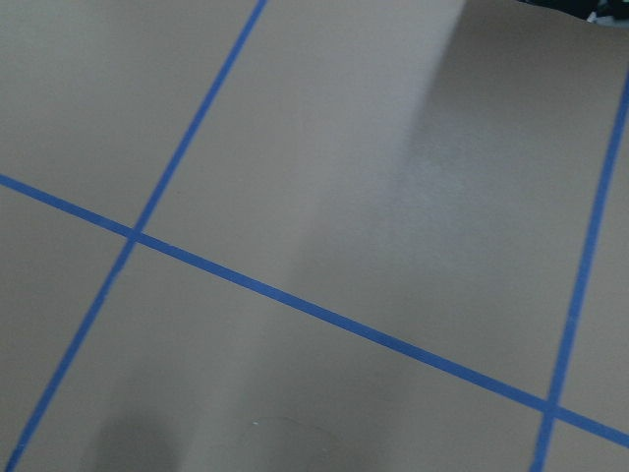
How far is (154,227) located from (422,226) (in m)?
0.26

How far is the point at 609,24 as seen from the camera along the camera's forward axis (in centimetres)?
47.7

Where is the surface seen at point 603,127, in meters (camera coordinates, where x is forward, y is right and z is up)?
(0.444, 0.284, 0.105)

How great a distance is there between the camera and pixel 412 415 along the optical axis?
37.9cm

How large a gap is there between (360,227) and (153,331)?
8.30 inches

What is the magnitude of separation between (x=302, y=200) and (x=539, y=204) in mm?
223

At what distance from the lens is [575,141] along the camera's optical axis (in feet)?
1.45

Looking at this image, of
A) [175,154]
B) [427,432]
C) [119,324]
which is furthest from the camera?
[175,154]

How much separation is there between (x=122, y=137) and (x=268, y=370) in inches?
10.97

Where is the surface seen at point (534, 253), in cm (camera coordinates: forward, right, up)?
(41.2, 19.9, -1.7)

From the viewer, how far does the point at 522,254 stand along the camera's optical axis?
1.352 ft

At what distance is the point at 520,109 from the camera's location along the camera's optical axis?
0.45 meters

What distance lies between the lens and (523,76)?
1.522ft

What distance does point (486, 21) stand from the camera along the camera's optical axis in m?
0.48

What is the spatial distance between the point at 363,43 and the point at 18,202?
0.39 meters

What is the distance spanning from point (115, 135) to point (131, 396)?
0.26m

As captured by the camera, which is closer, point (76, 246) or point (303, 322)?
point (303, 322)

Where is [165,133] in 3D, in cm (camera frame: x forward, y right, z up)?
(46.5, -15.3, 10.4)

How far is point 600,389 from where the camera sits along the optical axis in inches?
14.83

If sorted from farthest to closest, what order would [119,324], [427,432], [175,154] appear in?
1. [175,154]
2. [119,324]
3. [427,432]

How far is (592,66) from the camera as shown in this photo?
1.520 ft

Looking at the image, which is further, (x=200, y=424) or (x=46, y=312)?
(x=46, y=312)

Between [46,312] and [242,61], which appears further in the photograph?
[242,61]
